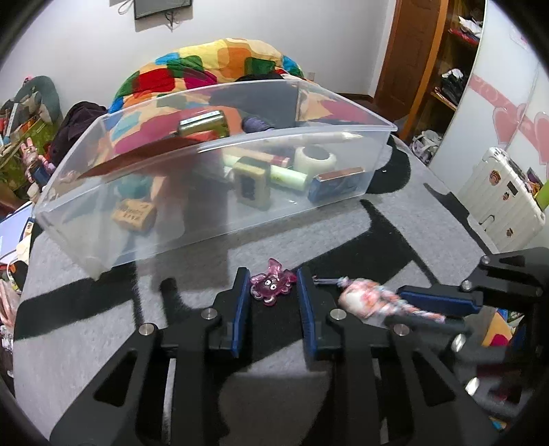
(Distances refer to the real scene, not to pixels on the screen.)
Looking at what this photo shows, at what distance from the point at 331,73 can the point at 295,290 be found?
2.263 metres

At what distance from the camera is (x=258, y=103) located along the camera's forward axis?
0.231 meters

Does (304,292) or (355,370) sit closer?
(355,370)

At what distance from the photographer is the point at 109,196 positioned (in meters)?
0.084

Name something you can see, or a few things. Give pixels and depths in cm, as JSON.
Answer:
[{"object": "grey mat", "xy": [343, 223], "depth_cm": 16.2}, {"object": "grey-and-black rug", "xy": [395, 220], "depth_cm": 16.9}]

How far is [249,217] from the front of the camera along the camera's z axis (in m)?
0.146

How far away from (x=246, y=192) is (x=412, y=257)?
136 mm

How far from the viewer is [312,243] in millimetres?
148

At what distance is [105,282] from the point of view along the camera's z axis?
4.48 inches

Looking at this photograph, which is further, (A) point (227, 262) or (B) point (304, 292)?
(A) point (227, 262)

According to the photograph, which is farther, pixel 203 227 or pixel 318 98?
pixel 318 98

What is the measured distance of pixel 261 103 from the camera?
23.2 cm

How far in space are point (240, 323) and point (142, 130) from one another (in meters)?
0.231

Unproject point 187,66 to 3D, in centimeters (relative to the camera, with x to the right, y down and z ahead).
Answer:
(-32.7, -58.0, 57.7)

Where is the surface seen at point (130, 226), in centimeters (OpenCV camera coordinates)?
(-8.7, 0.3, 10.6)

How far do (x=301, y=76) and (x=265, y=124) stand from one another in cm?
86.0

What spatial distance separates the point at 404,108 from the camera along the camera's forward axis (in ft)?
5.302

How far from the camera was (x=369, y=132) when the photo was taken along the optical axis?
128 millimetres
